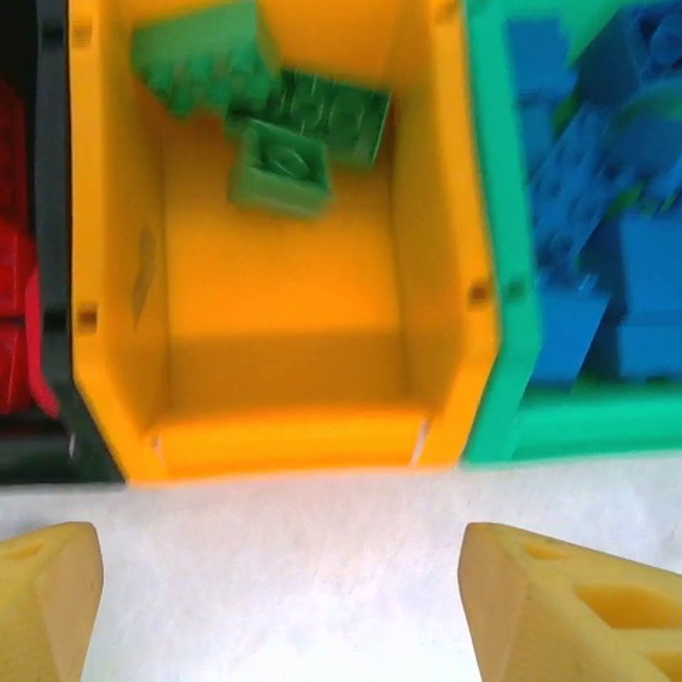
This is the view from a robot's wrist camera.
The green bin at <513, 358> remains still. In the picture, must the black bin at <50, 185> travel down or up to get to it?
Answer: down
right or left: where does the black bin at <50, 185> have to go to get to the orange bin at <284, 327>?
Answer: right
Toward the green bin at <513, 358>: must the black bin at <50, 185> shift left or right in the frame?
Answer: right
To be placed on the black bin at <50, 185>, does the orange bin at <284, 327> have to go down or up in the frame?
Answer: up
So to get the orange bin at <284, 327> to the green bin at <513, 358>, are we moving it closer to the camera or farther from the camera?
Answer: closer
